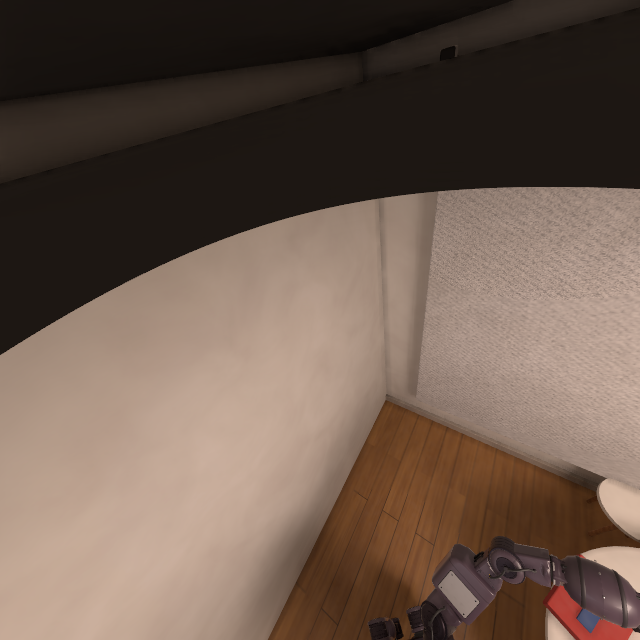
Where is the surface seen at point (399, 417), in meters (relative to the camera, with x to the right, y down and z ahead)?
(0.855, 1.048, 2.691)

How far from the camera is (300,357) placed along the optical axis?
118.4cm

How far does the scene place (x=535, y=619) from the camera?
1.59 metres

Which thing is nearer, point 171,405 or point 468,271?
point 171,405

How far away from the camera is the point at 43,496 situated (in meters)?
0.52

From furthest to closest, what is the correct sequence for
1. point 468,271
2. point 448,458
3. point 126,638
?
point 448,458, point 468,271, point 126,638

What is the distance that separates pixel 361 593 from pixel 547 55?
2721mm

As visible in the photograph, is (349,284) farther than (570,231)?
Yes

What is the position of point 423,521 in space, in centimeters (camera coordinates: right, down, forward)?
(84.4, 164.4, 204.2)

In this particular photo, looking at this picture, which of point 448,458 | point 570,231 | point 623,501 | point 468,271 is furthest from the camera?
point 448,458

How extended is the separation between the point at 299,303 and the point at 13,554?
37.27 inches

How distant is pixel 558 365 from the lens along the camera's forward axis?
53.68 inches

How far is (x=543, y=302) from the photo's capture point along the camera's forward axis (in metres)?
1.20

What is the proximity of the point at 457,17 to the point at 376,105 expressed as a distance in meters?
1.38

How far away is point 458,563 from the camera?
0.90 m

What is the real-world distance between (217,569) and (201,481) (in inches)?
21.55

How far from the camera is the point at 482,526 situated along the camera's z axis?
195.2 cm

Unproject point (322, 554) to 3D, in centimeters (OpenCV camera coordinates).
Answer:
(2.0, 189.0, 201.8)

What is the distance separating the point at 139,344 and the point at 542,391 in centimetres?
205.1

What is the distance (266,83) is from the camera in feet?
2.63

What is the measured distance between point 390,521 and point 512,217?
2.36 metres

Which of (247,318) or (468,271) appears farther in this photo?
(468,271)

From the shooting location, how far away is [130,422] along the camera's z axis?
62.5 cm
